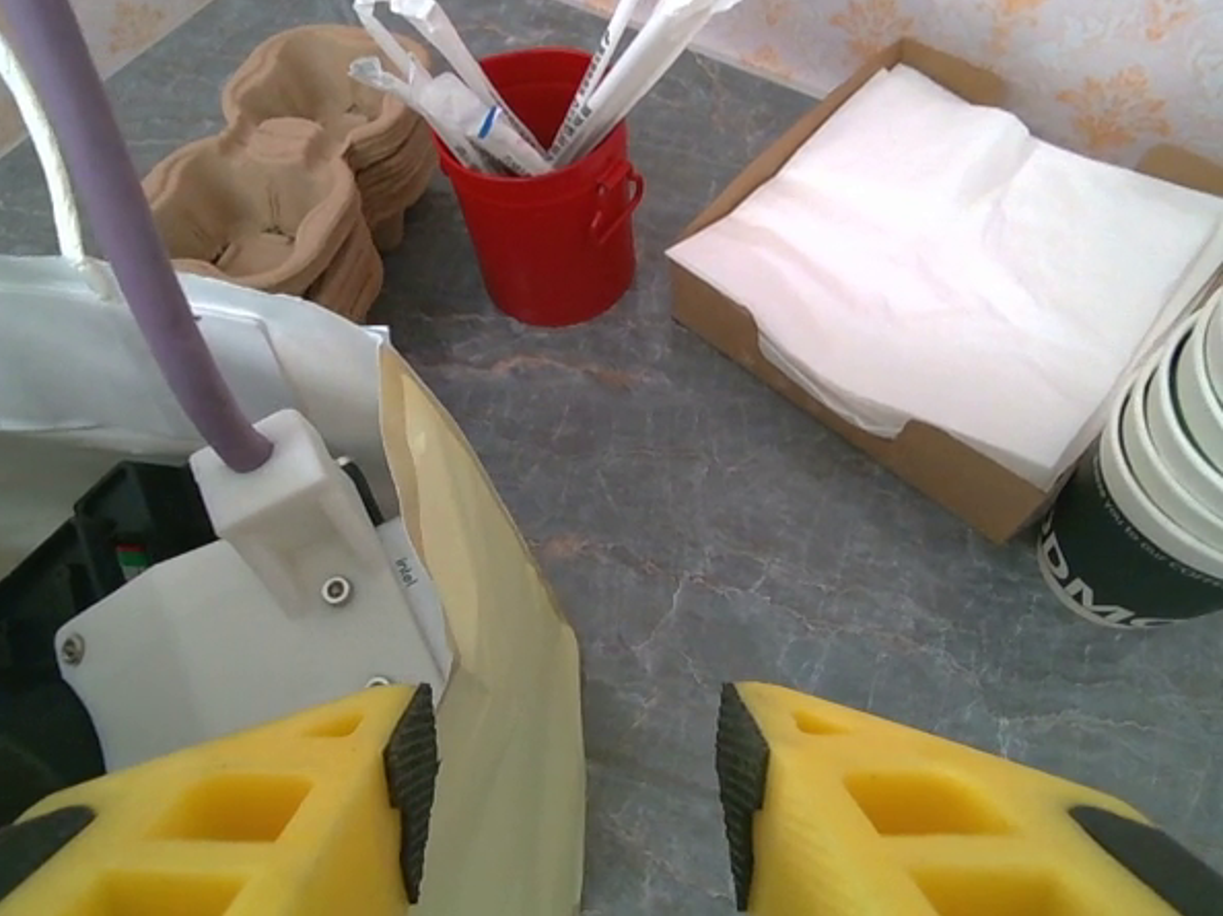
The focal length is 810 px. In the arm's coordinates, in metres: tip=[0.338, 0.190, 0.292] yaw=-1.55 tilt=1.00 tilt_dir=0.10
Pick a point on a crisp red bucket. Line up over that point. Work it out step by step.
Crisp red bucket: at (552, 233)
Where the gripper would land: (658, 845)
Gap right in the picture ≈ -0.034 m
Gap up in the picture ≈ 0.263 m
Picture right, in the arm's axes = (cos(yaw), sin(yaw)) = (cos(-1.55), sin(-1.55)) = (0.021, -1.000)
Picture up, in the arm's axes = (-sin(yaw), cos(yaw)) = (1.000, 0.021)
Move = gap right × picture right + gap up × picture up = -0.034 × (0.021, -1.000) + 0.263 × (1.000, 0.021) = (0.262, 0.040) m
Target = tip + move = (0.338, 0.190) + (0.262, 0.040) = (0.600, 0.230) m
Length of the move = √(0.262² + 0.040²) = 0.265 m
Lined up to begin with (within 0.02 m)? 0.265 ≥ 0.02, so no
